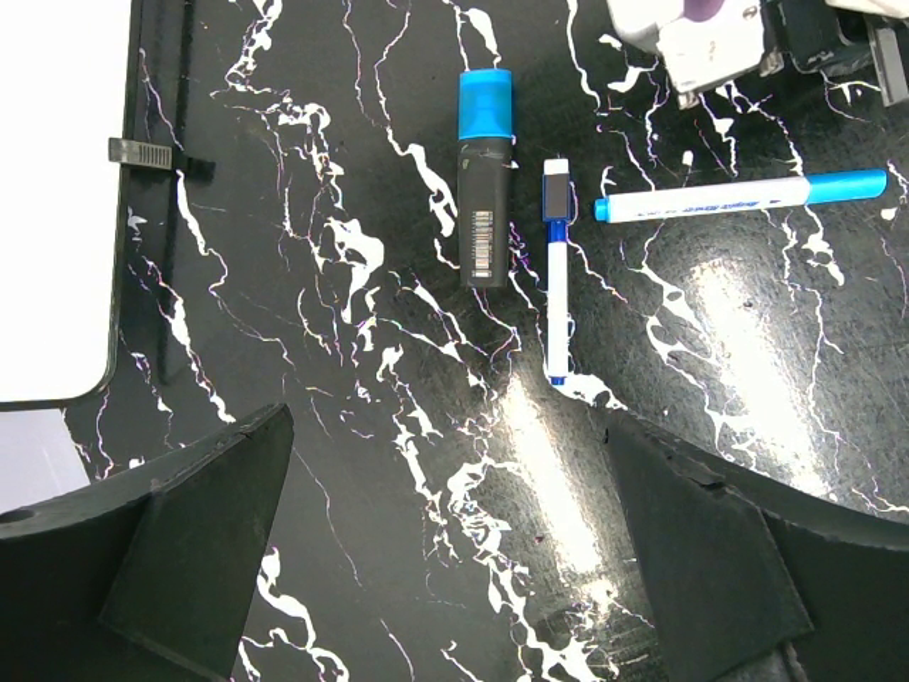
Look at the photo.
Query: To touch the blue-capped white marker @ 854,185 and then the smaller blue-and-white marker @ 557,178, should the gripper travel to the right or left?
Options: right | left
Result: left
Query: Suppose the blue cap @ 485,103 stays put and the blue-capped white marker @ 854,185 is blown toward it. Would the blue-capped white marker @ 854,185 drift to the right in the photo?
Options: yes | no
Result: no
